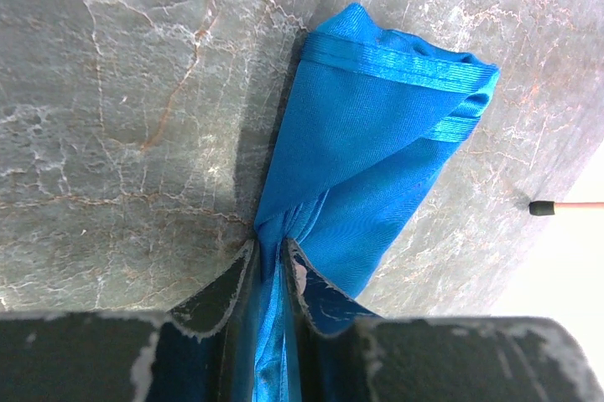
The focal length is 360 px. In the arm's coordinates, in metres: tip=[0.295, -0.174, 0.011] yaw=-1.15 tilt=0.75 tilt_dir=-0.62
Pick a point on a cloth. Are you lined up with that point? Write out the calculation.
Cloth: pixel (389, 100)
Where the gripper would land if it went straight down: (260, 241)
Offset right in the picture ≈ 0.037 m
Offset up in the picture ≈ 0.059 m
Picture right, in the arm's axes = (cos(yaw), sin(yaw)) = (cos(-1.15), sin(-1.15)) = (0.408, -0.913)
Picture up, in the arm's axes = (-sin(yaw), cos(yaw)) = (0.913, 0.408)
Move = offset right · picture right + offset up · picture up = 0.037 · (0.408, -0.913) + 0.059 · (0.913, 0.408) = (0.069, -0.010) m
Goal = tip + move = (0.295, -0.174) + (0.069, -0.010) = (0.364, -0.184) m
Distance to move = √(0.069² + (-0.010)²) = 0.070 m
Lined up (within 0.02 m)? 0.070 ≥ 0.02, so no
